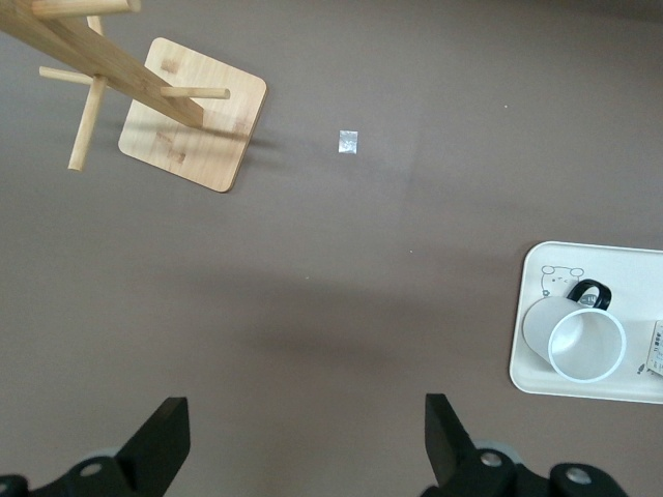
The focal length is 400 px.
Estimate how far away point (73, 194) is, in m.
0.549
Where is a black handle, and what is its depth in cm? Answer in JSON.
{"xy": [583, 285], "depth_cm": 53.5}
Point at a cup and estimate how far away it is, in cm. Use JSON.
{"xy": [581, 339], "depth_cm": 55.8}
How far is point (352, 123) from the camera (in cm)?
53.8
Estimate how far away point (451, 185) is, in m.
0.546
